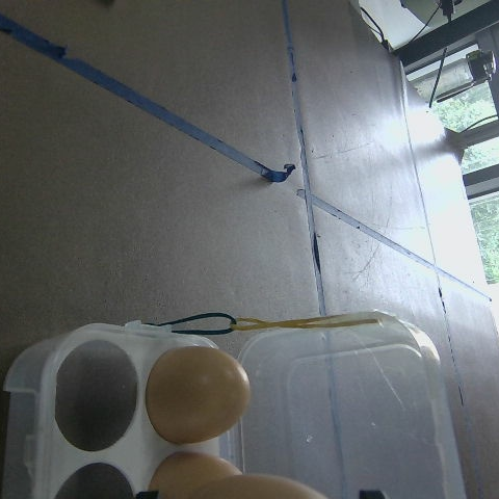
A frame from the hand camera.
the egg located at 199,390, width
4.6 cm
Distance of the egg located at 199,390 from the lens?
20.9 cm
